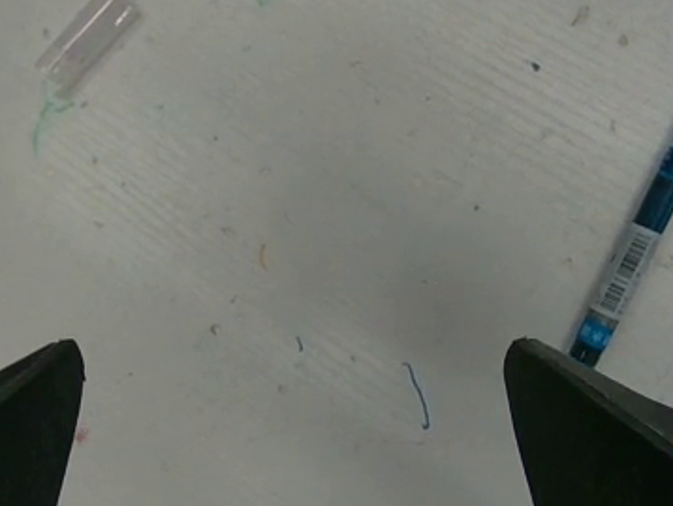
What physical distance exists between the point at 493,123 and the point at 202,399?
5.54 inches

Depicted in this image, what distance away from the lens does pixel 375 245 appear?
0.251 meters

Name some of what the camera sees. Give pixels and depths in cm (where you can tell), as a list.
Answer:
- small clear cap (87, 38)
- uncapped teal-blue pen (657, 207): 22.8 cm

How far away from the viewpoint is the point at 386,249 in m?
0.251

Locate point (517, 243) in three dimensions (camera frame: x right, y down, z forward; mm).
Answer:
(59, -3, 243)

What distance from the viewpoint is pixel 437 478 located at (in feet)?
0.846

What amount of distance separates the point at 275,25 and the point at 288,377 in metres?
0.122

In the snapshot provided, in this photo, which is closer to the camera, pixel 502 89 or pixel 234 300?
pixel 502 89

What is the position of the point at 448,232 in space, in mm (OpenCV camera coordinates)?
(37, -7, 247)

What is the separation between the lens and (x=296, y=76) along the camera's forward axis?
0.817ft

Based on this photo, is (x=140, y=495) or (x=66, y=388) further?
(x=140, y=495)

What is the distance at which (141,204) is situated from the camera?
264 mm

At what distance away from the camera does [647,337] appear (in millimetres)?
240

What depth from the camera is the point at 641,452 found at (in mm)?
94

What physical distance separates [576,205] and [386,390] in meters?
0.088

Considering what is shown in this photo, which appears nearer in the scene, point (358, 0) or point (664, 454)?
point (664, 454)

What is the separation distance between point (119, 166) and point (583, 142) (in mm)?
159

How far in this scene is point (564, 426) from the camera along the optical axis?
0.120m
